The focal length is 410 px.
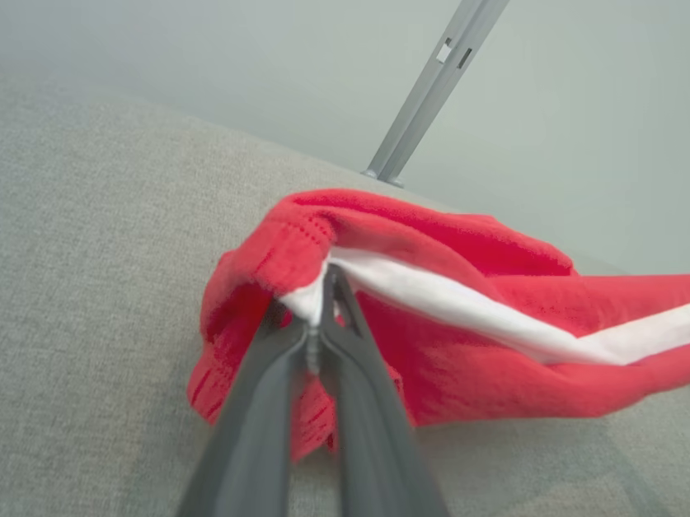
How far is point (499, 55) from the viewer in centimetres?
70.5

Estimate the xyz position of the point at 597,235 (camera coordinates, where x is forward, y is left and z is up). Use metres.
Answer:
(1.029, -0.605, 0.057)

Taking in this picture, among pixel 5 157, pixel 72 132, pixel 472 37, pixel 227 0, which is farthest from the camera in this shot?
pixel 472 37

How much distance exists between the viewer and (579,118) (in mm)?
815

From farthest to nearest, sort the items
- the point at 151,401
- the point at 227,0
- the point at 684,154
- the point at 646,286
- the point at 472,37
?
the point at 684,154
the point at 472,37
the point at 227,0
the point at 646,286
the point at 151,401

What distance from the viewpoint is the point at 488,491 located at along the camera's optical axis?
0.21 m

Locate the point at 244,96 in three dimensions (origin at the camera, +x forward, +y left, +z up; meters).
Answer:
(0.666, 0.169, 0.276)

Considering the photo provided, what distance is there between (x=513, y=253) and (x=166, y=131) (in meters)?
0.29

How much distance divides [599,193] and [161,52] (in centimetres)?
93.5

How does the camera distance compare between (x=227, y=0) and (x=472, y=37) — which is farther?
(x=472, y=37)

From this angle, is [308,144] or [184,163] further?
[308,144]

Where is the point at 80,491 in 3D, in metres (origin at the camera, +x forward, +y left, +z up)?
(0.135, 0.095, -0.085)

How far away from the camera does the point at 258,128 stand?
702 mm

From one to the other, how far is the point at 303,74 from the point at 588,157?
0.62 m

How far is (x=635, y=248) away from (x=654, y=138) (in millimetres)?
320

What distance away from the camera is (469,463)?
0.727ft

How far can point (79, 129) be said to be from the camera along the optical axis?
0.28 m

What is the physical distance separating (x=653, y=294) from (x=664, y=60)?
0.81m

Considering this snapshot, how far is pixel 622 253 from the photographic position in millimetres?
1092

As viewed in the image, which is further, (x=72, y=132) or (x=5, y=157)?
(x=72, y=132)

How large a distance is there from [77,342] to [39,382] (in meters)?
0.02

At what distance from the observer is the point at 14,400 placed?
0.14 m

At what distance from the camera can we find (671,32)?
0.73 meters
